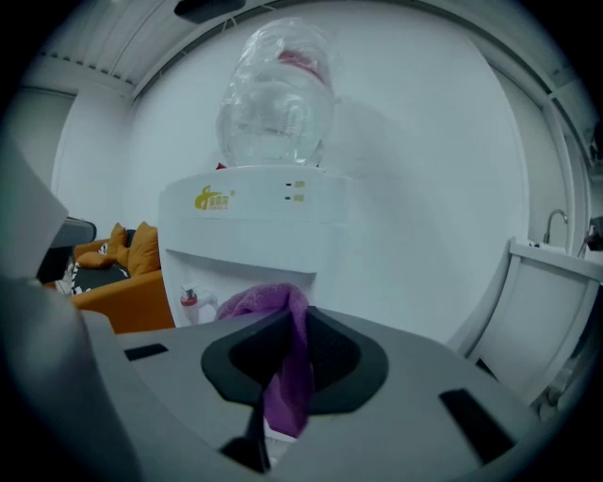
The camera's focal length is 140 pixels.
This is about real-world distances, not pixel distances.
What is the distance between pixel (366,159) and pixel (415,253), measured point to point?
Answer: Around 352 mm.
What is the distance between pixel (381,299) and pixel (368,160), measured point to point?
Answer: Around 468 mm.
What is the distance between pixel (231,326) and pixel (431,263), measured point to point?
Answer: Around 558 mm.
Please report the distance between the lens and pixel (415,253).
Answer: Around 389 mm.
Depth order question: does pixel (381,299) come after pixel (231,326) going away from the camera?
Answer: Yes.
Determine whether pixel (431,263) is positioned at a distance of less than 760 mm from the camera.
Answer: Yes.
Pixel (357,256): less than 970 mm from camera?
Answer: Yes.
